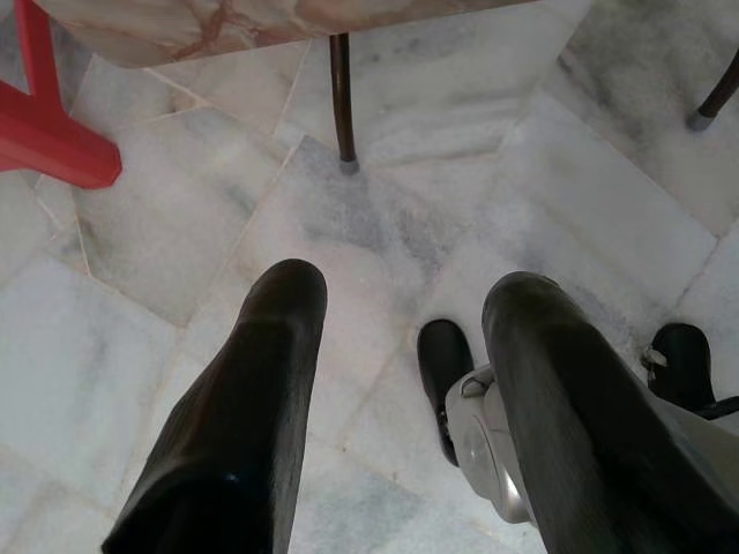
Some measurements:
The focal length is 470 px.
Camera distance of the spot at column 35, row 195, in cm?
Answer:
70.3 cm
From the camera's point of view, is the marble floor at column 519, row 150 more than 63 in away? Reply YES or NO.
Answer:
NO
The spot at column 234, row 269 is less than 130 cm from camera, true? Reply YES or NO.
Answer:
YES
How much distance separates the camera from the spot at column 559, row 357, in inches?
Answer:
2.9 in
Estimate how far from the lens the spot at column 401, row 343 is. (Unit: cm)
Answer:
64.2 cm
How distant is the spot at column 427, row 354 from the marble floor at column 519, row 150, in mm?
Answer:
306 mm
